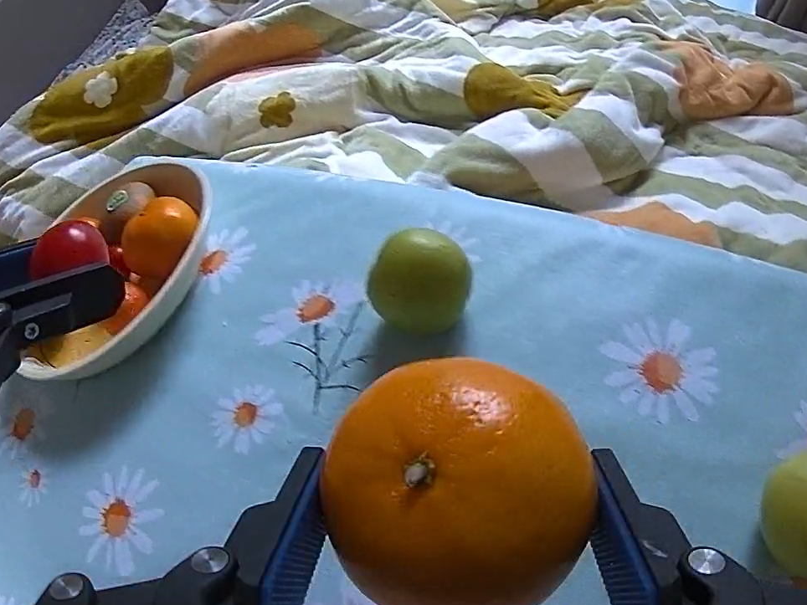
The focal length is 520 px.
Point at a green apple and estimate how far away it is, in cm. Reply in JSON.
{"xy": [419, 280], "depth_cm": 23.9}
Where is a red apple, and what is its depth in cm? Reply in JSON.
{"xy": [67, 249], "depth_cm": 13.4}
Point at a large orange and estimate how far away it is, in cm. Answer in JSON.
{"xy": [459, 492], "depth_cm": 8.6}
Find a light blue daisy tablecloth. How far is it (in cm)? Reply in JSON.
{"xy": [537, 346], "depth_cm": 26.1}
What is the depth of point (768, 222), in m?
0.48
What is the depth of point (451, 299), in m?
0.24
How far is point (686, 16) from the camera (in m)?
0.82
